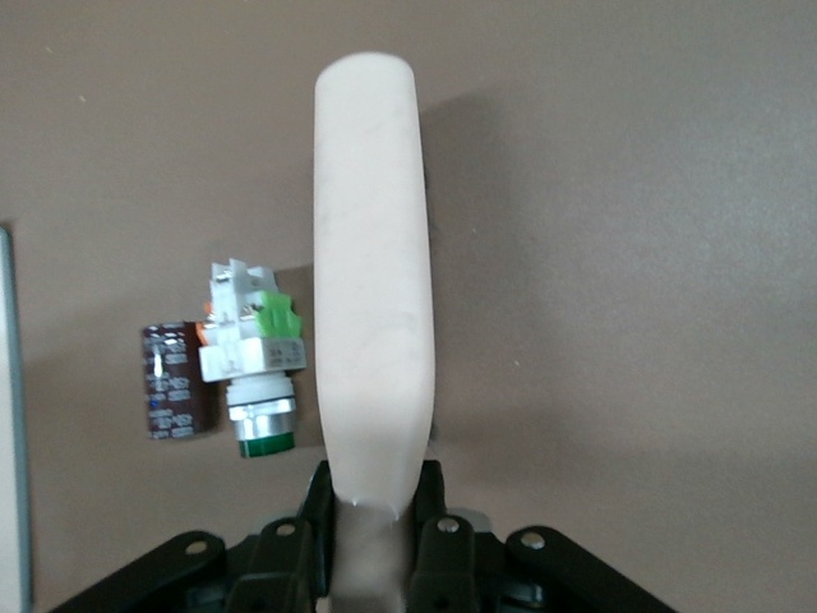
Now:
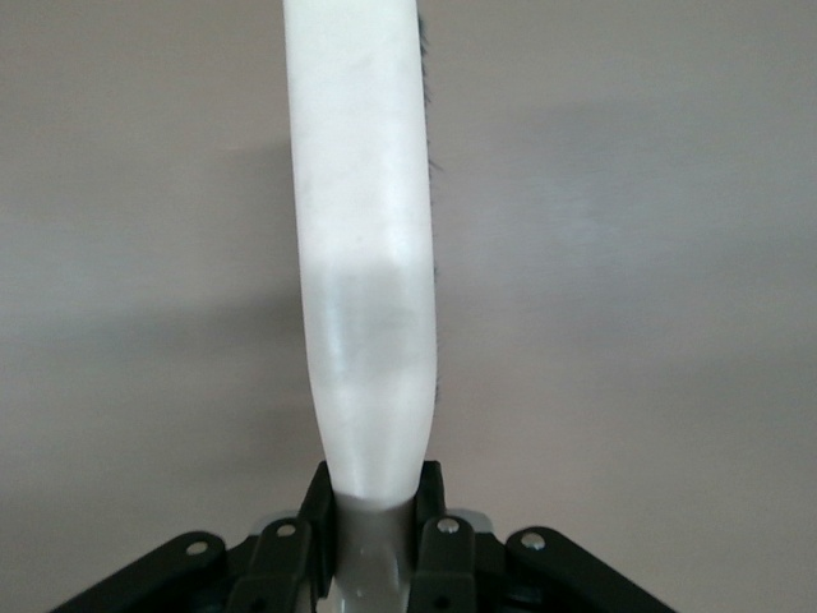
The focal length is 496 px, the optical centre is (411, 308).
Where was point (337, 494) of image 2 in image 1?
on the gripper
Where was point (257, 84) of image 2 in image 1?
out of view
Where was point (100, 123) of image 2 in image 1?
out of view
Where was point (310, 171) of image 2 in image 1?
moved
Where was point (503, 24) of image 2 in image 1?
out of view
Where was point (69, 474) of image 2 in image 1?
[434, 245]
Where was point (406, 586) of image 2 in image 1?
moved
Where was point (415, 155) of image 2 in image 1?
moved
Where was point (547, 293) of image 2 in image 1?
out of view
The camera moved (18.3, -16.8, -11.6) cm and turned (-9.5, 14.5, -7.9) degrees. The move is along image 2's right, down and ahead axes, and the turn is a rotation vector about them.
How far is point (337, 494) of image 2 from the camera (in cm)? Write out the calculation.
Match in image 1: it moves with the camera, so can't triangulate
Depth ~ 14.4 cm
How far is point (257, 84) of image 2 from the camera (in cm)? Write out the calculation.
Match in image 1: out of view, so can't triangulate
Depth ~ 28.7 cm
